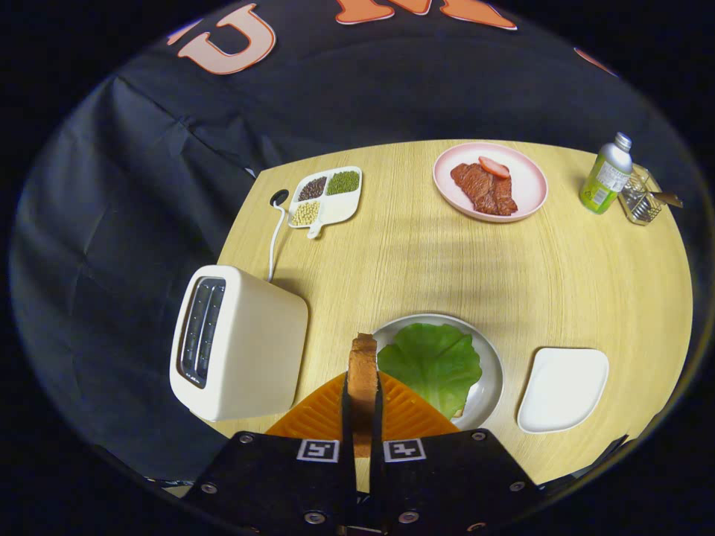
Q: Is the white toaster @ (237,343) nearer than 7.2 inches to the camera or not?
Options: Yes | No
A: No
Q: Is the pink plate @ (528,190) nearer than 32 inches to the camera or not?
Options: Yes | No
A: Yes
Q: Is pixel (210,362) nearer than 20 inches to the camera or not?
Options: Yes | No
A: Yes
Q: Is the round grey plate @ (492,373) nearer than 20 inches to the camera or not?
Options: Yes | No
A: Yes
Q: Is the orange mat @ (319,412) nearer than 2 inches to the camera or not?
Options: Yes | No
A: No
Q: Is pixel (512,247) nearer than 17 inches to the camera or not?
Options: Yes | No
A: Yes
